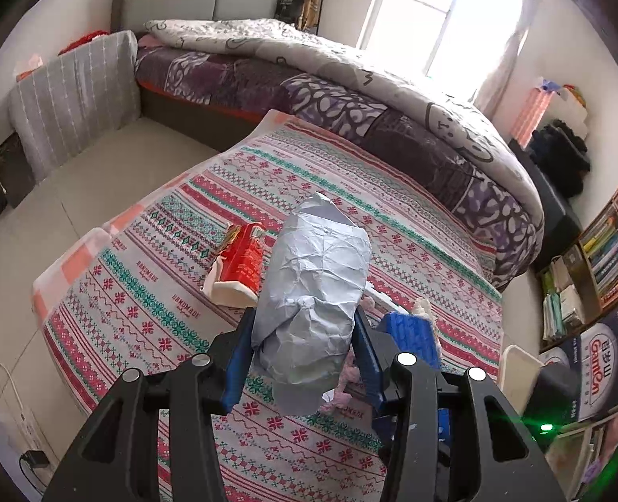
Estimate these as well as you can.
Operator: Find the depth of the crumpled grey paper wad at [315, 284]. (Unit: millimeters)
Robot: Depth: 95 mm.
Operator: How far do you reckon the patterned blanket at [158, 284] is from the spot at pixel [195, 157], in millimeters?
Robot: 736 mm
Operator: Tell me the distance from the viewpoint to the patterned blanket at [158, 284]. (Unit: millimeters)
Robot: Close to 250 mm.
Operator: Of the spot at pixel [444, 246] and the purple quilt at [348, 97], is the latter farther from the camera? Reply YES or NO.
Robot: YES
